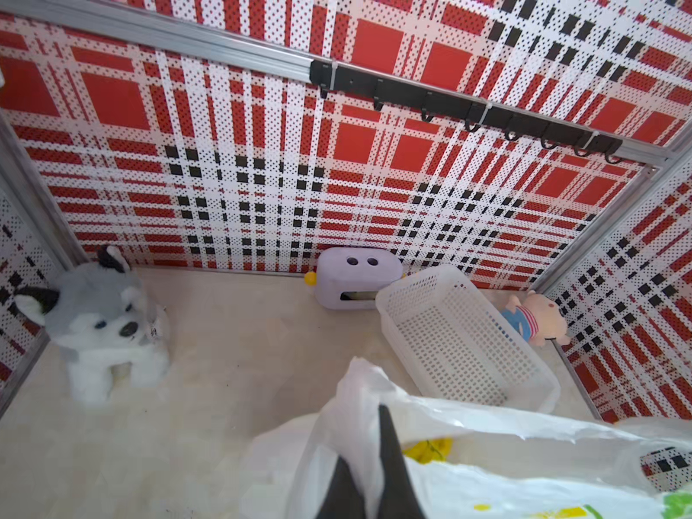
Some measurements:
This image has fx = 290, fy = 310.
Q1. which one closer to camera, the surface at (x=136, y=391) or the surface at (x=572, y=178)?
A1. The surface at (x=136, y=391)

Q2. which one closer to camera, the surface at (x=602, y=124) or the surface at (x=643, y=244)?
A2. The surface at (x=602, y=124)

Q3. which one closer to camera, the surface at (x=677, y=55) or the surface at (x=566, y=196)?
A3. The surface at (x=677, y=55)

Q4. Is the surface at (x=427, y=185) nearer than 1000mm to the camera or not? Return a boolean.
A4. True

